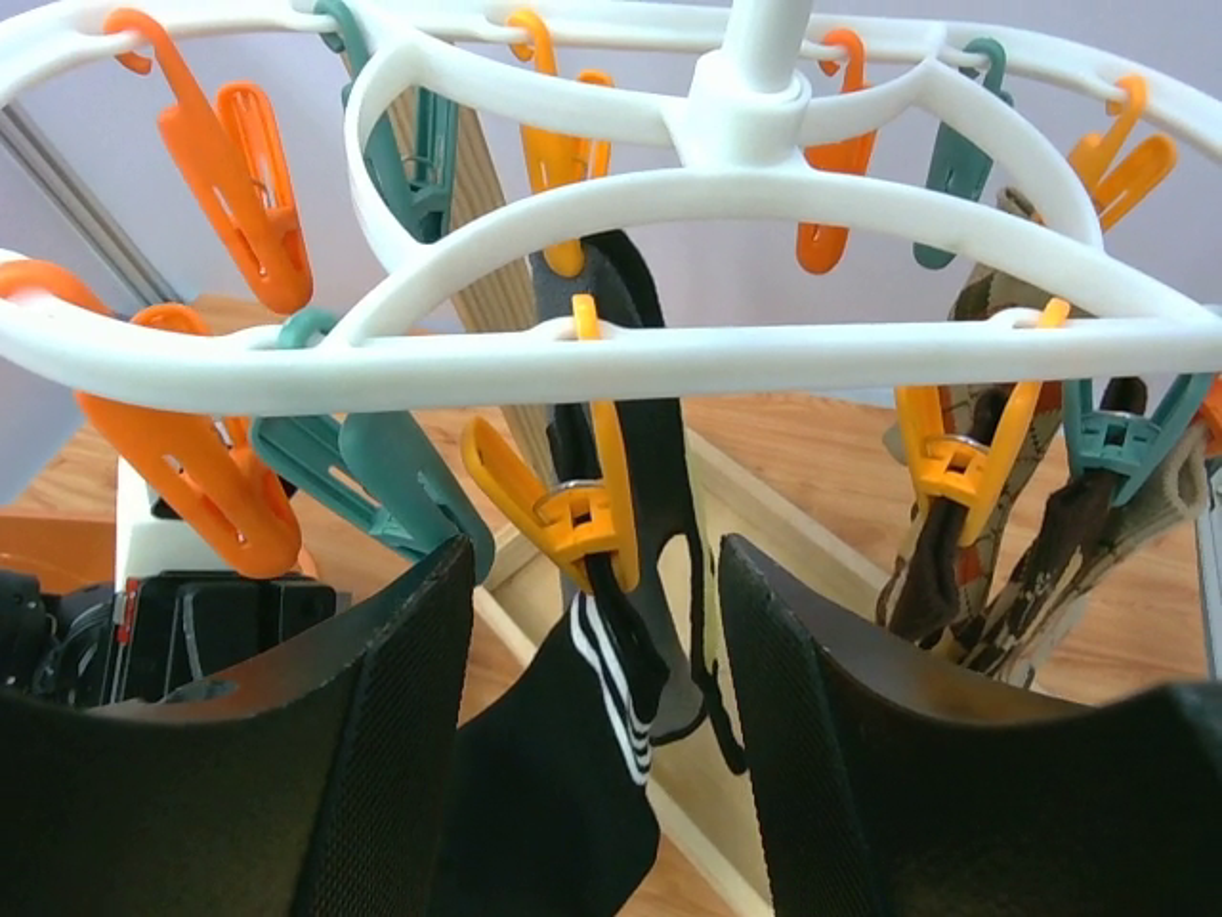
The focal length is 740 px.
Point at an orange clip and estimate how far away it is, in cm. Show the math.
Position in the image: (226, 151)
Endpoints: (182, 173), (273, 124)
Apparent size = √((273 - 182)² + (173 - 124)²) = 103 px
True size ≈ 2.7 cm
Depth = focal length × true size / apparent size = 740 × 2.7 / 103 = 19.4 cm
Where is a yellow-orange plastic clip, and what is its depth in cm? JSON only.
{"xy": [579, 520], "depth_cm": 14.8}
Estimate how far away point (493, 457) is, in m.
0.136
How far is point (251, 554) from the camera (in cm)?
14.9
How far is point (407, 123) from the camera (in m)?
0.201
